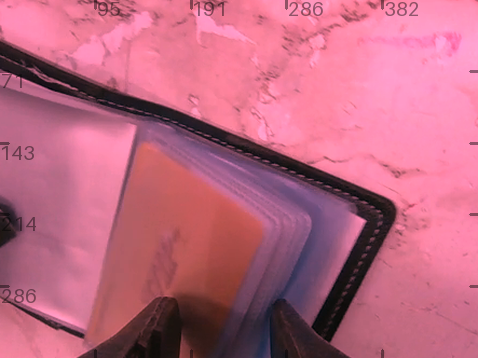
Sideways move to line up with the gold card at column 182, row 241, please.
0.5 inches left
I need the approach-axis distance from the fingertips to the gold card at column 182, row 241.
0.6 inches
